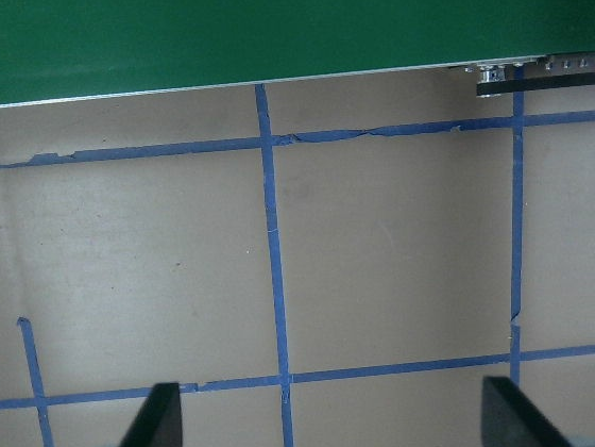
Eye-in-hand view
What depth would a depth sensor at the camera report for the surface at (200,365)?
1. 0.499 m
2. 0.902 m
1
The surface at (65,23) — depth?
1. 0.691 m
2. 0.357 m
2
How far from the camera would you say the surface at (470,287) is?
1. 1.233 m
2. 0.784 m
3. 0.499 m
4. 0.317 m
3
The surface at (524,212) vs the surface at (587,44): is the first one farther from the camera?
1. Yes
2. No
1
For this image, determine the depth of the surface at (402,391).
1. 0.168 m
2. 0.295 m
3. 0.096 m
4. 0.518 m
4
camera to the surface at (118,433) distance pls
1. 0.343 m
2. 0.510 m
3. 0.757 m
2
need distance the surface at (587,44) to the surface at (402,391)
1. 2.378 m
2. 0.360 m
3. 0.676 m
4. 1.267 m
2
